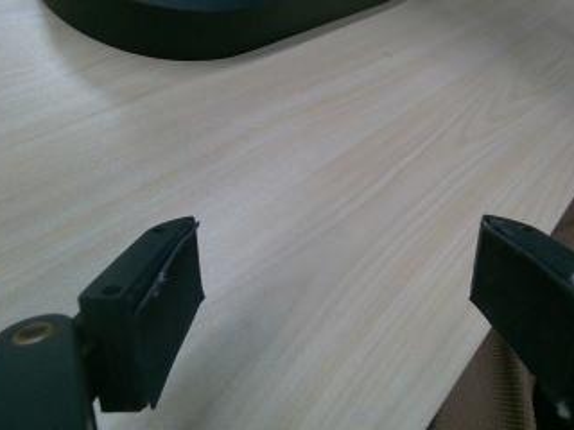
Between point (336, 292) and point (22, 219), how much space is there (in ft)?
0.406

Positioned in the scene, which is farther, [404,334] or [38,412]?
[404,334]

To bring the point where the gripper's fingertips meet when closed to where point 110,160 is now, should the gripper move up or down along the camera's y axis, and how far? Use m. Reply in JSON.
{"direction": "up", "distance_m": 0.031}

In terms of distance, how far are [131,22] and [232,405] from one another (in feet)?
0.586

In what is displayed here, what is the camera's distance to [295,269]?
163 mm

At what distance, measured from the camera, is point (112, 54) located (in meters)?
0.202

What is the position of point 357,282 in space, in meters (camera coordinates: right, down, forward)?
(0.031, 0.029, 0.167)

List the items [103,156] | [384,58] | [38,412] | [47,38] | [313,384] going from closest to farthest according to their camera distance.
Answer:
1. [38,412]
2. [313,384]
3. [103,156]
4. [47,38]
5. [384,58]

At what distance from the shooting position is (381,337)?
6.14 inches

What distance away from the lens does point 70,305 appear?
13.6 cm

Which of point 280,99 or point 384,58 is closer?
point 280,99

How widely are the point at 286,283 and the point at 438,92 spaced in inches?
7.05

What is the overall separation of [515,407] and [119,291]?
21.2 cm

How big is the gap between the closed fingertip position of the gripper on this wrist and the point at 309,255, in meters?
0.056

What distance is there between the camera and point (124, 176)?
167mm

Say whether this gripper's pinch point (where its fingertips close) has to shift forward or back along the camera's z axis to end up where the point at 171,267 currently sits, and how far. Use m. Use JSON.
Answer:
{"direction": "back", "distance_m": 0.033}

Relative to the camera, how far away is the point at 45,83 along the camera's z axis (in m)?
0.182

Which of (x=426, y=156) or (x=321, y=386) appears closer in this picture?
(x=321, y=386)

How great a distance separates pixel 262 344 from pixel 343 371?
32 mm

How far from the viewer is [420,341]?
15.9 cm

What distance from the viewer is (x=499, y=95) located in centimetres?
27.4

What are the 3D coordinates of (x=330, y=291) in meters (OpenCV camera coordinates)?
(0.018, 0.032, 0.162)

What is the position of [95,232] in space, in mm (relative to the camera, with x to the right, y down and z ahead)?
(-73, 7, 151)

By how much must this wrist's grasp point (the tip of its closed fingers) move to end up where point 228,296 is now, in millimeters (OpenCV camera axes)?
(-36, 24, 37)

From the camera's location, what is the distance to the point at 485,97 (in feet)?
0.876

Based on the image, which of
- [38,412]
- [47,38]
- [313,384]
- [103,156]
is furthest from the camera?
[47,38]
